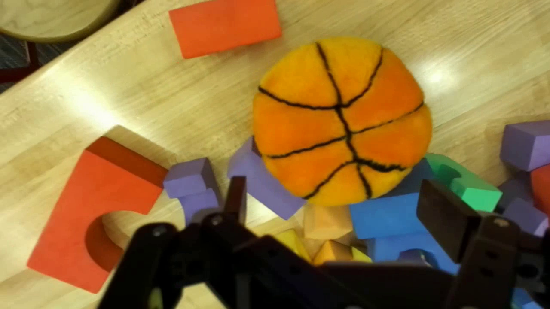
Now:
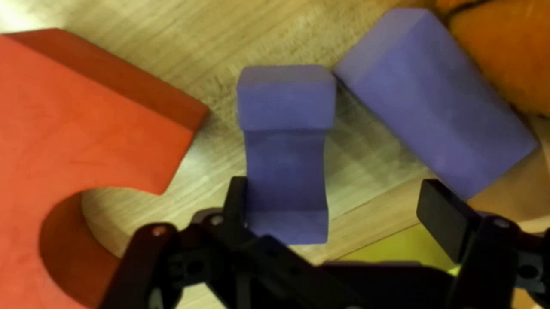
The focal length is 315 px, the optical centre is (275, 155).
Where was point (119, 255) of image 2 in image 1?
[122, 247]
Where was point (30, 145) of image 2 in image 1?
[89, 192]
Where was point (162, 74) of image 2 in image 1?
[149, 157]
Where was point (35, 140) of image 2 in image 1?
[92, 190]
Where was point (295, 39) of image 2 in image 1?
[212, 144]
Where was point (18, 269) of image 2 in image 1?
[73, 248]
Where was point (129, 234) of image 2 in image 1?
[127, 234]
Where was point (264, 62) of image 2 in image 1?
[198, 153]
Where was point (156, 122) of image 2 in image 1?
[146, 184]
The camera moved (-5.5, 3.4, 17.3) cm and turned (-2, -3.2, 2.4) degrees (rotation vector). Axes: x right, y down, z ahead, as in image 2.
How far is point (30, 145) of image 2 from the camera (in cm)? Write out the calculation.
Same point in image 1: (89, 192)
Lens distortion: small
Without the rotation = (89, 192) rotated by (2, 3.2, -2.4) degrees = (114, 187)
Disparity in x = 114 - 30 = 84 px
Pixels from centre = 114 - 275 = -161 px
Depth = (focal length · move right - pixels from centre · move ahead) / disparity = (315 · (-5.5) - (-161) · 17.3) / 84 = (-1732.5 - (-2785.3)) / 84 = 1052.8 / 84 = 12.5 cm
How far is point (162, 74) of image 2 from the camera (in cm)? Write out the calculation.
Same point in image 1: (149, 157)
Lens distortion: small
Without the rotation = (149, 157) rotated by (2, 3.2, -2.4) degrees = (169, 151)
Disparity in y = 151 - 74 = 77 px
Pixels from centre = 151 - 155 = -4 px
Depth = (focal length · move down - pixels from centre · move ahead) / disparity = (315 · 3.4 - (-4) · 17.3) / 77 = (1071 - (-69.2)) / 77 = 1140.2 / 77 = 14.8 cm
